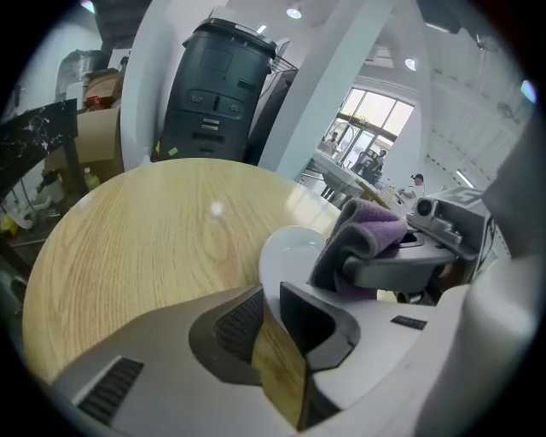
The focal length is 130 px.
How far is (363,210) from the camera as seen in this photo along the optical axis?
6.8cm

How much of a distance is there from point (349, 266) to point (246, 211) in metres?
0.15

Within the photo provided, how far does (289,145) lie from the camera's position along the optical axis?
632mm

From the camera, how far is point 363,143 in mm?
4273

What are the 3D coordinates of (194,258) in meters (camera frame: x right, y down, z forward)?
(-0.085, 0.043, 0.120)

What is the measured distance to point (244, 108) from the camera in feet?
2.17

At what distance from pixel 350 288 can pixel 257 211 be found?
0.504 ft

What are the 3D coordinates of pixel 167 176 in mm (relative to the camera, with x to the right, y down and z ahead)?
(-170, -67, 164)

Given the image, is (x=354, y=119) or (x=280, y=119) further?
(x=354, y=119)

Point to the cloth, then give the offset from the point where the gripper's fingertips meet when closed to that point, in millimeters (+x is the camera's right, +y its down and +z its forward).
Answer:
[380,230], offset (54, -46, -47)

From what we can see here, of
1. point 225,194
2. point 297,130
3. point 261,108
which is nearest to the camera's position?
point 225,194

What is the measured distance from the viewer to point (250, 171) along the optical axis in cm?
28.8

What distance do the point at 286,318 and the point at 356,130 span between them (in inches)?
271.83

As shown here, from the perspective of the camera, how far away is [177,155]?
2.148ft

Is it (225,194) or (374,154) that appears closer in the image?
(225,194)

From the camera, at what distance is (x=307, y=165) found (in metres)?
0.79

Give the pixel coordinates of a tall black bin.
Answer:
(220,85)

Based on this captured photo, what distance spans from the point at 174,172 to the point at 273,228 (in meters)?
0.19

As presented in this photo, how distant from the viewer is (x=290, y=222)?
0.21 meters
